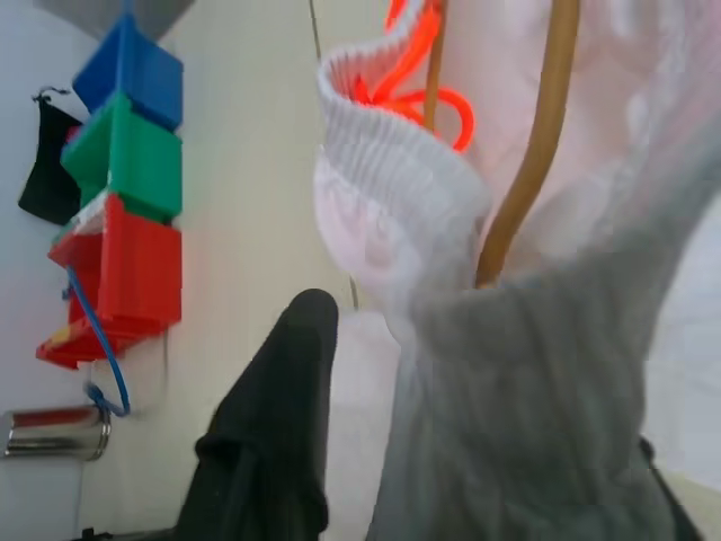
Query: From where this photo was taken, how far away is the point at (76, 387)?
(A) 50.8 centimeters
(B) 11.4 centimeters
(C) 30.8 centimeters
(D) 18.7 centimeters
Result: (A)
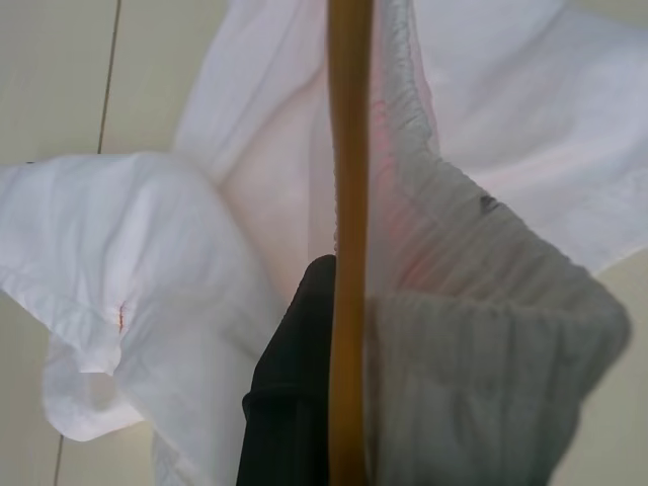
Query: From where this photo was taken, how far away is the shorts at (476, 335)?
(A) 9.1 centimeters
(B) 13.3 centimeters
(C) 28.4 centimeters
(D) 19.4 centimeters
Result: (A)
